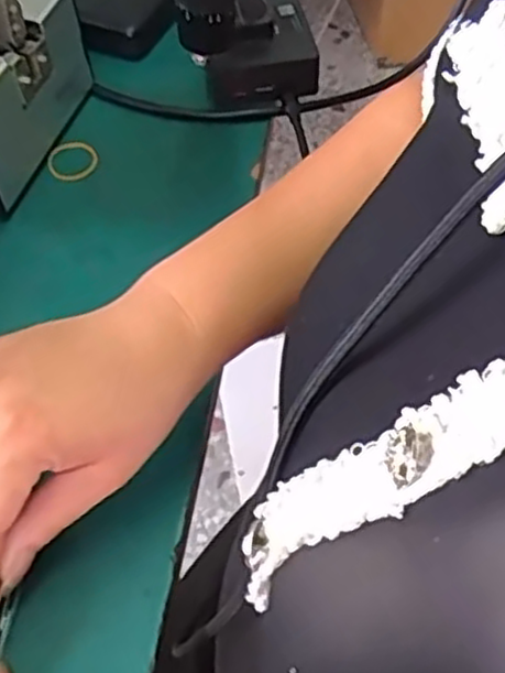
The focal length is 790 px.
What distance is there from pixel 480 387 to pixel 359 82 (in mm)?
1659

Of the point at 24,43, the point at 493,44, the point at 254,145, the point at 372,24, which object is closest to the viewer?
the point at 493,44

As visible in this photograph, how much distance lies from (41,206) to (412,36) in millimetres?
1344

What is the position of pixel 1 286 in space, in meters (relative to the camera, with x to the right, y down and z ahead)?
(-0.134, -0.029, 0.451)

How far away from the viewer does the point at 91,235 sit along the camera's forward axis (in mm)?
474

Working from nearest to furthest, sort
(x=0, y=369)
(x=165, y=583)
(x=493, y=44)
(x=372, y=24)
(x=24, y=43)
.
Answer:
1. (x=493, y=44)
2. (x=0, y=369)
3. (x=165, y=583)
4. (x=24, y=43)
5. (x=372, y=24)

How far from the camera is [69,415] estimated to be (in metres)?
0.315

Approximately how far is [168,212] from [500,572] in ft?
1.156

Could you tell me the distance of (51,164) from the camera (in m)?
0.497

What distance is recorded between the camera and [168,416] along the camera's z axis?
343 mm

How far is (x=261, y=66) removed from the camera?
1.672 feet

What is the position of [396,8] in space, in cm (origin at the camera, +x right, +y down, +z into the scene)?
(30.0, -68.6, 157.3)

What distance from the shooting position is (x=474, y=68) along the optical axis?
9.45 inches

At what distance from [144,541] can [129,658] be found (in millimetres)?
46

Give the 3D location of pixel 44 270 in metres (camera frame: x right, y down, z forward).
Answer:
(-0.114, -0.039, 0.458)

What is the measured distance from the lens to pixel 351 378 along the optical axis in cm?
24.4

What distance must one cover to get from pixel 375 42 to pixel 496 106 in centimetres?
149.1

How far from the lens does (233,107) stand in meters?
0.519

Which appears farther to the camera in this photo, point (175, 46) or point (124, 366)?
point (175, 46)

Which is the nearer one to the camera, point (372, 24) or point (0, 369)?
point (0, 369)

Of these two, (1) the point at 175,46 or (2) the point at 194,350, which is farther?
(1) the point at 175,46

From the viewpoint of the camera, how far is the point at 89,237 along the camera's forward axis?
0.473 m

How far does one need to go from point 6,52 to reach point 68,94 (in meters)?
0.074
